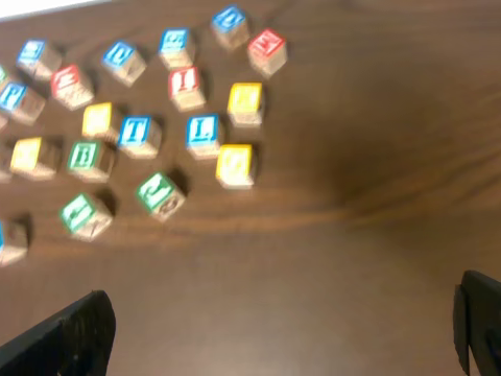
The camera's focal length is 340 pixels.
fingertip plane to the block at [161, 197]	20.8 centimetres.
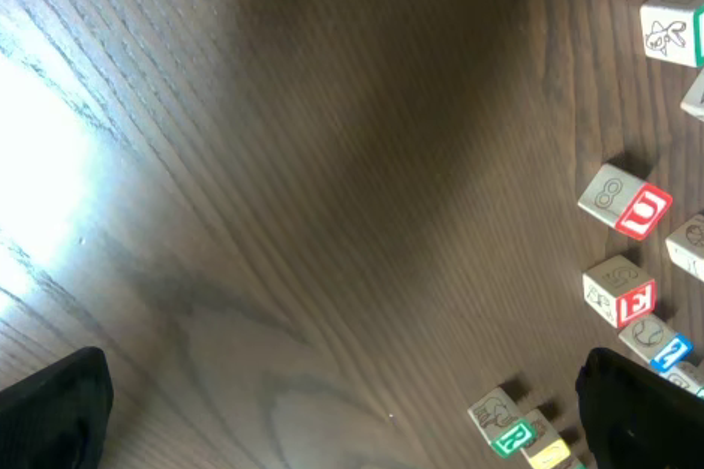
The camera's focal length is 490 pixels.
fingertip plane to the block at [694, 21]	17.1 centimetres.
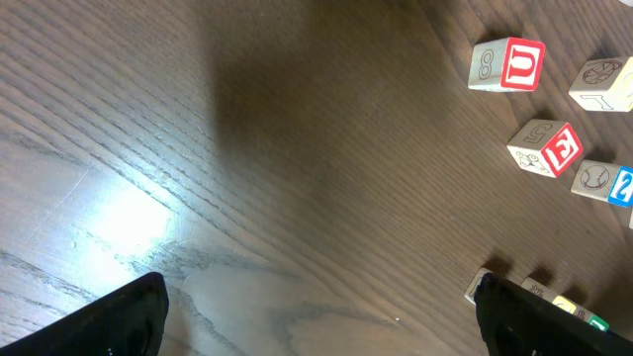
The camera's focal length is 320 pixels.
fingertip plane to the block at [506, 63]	14.1 centimetres.
